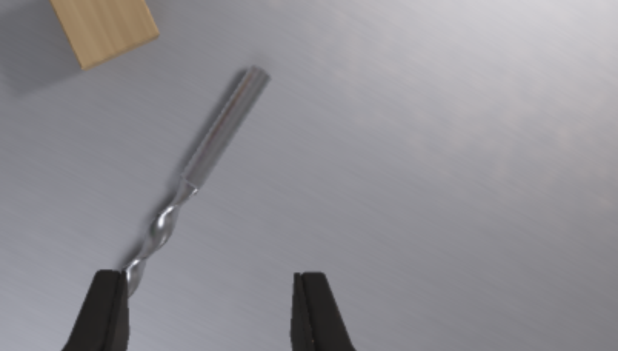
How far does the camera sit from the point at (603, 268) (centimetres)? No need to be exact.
approx. 30 cm
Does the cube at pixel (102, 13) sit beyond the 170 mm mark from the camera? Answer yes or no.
yes
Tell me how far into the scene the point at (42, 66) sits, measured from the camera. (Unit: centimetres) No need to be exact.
approx. 24 cm
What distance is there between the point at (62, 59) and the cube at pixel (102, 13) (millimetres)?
approx. 33 mm
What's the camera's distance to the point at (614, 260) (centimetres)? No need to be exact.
approx. 30 cm
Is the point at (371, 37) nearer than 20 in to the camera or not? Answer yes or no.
yes
